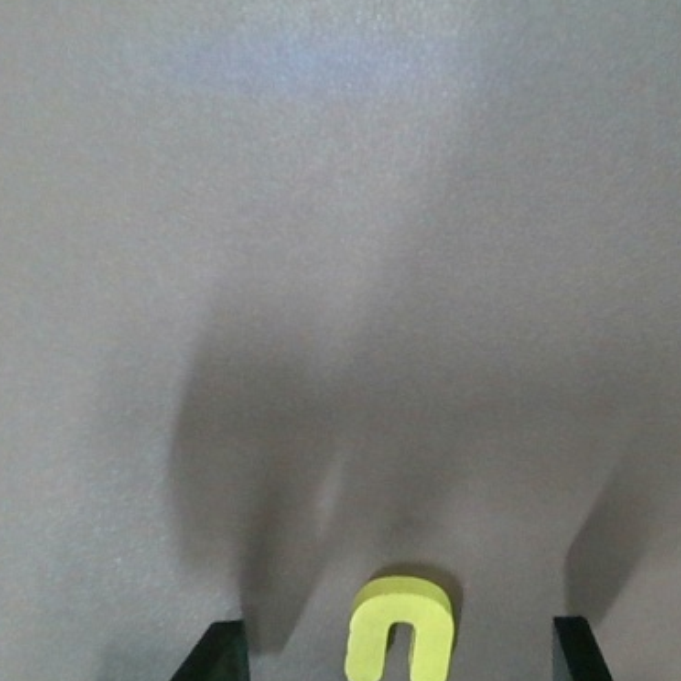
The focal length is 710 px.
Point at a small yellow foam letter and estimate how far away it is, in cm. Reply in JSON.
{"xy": [389, 601], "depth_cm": 15.1}
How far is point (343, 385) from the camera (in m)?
0.148
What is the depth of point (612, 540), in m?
0.159
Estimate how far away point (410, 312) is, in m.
0.146
